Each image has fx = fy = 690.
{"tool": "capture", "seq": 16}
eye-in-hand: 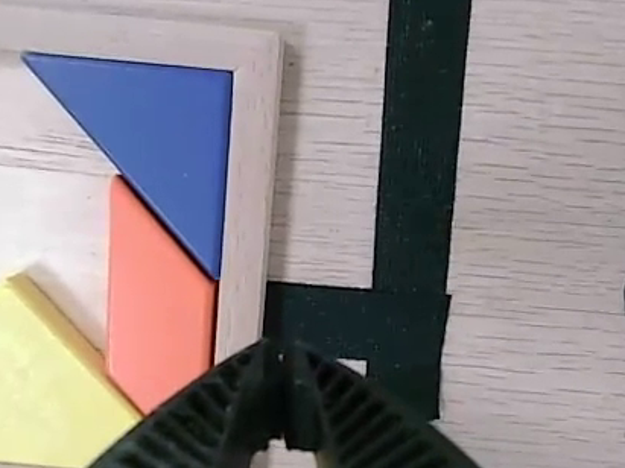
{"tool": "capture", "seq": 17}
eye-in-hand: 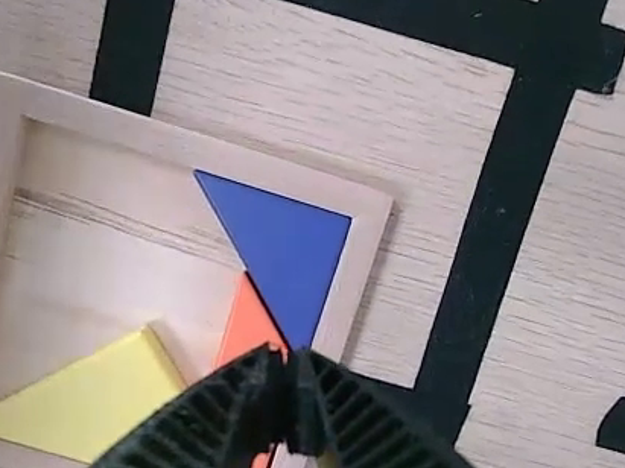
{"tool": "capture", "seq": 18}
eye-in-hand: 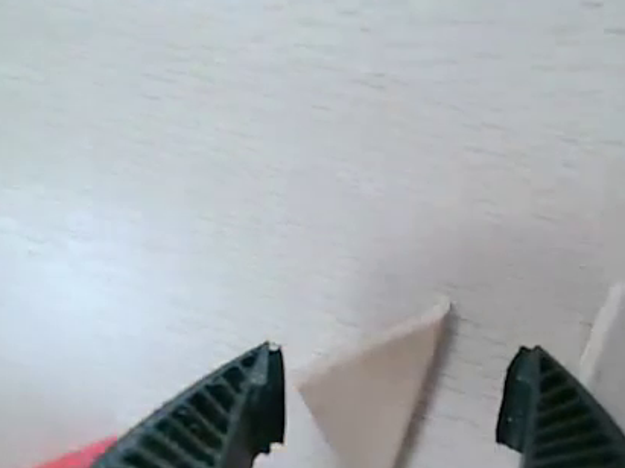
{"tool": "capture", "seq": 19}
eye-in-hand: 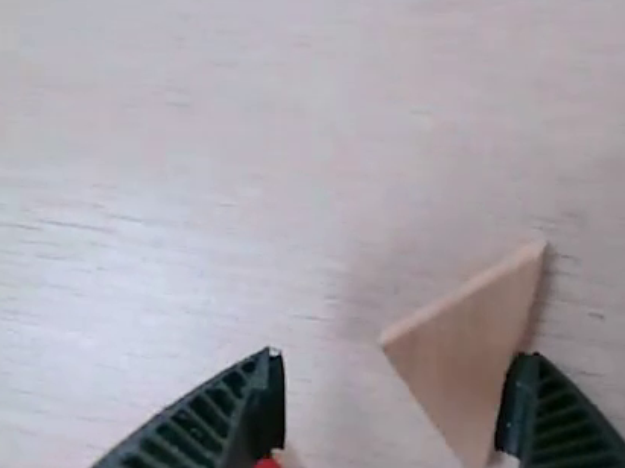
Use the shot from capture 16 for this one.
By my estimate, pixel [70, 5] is 17 centimetres from the camera.
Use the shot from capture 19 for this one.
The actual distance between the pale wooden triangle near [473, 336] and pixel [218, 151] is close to 6 centimetres.
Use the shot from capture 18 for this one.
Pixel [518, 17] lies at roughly 13 centimetres from the camera.
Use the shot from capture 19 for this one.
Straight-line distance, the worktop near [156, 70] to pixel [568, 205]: 8 centimetres.
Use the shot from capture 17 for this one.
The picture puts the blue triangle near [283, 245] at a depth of 21 centimetres.
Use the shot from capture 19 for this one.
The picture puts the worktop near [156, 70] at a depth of 14 centimetres.
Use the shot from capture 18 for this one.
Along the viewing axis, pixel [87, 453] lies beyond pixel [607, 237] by 3 centimetres.
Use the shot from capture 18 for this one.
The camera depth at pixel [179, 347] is 16 centimetres.
